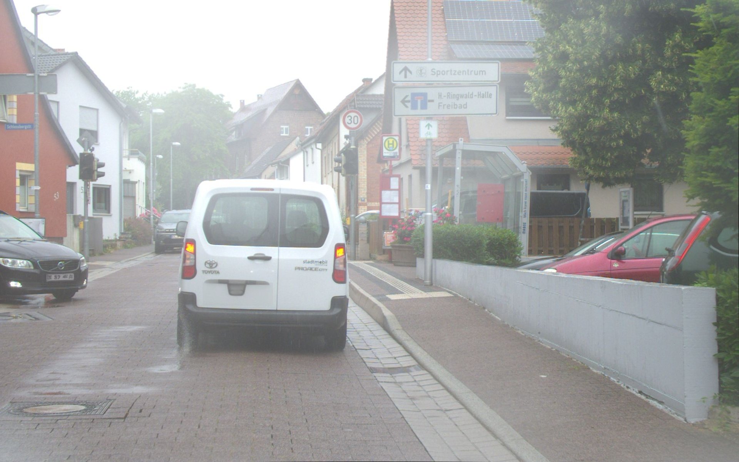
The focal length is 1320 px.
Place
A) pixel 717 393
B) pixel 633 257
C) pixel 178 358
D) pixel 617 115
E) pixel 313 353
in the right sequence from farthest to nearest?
pixel 617 115 → pixel 633 257 → pixel 313 353 → pixel 178 358 → pixel 717 393

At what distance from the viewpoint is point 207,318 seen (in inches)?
506

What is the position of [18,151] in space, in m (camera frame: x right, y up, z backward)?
(-9.92, 2.11, -37.52)

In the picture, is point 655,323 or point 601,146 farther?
point 601,146

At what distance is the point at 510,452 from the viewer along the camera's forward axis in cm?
821

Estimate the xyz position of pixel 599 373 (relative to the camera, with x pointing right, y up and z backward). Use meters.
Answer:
(1.96, -1.23, -11.13)

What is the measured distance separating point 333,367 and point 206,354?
4.42 ft

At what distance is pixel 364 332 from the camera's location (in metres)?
16.0

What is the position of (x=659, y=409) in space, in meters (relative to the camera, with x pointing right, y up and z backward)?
(2.09, -1.30, -9.40)

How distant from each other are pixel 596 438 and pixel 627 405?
1.14m

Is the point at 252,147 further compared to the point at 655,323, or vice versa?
the point at 252,147

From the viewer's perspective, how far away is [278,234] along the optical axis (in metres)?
13.1

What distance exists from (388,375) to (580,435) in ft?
11.4

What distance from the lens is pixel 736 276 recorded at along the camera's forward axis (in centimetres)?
915

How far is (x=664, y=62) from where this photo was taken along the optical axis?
2461 cm

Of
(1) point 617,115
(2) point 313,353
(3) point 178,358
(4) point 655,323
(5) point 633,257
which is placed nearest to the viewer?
(4) point 655,323

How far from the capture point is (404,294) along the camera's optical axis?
19.5m

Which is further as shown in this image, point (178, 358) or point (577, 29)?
point (577, 29)

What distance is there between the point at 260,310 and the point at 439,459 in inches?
208

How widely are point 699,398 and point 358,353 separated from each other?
17.5 feet

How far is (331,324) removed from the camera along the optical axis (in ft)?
42.9

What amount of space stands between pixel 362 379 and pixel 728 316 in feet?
12.5

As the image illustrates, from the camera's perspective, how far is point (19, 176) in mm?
37571
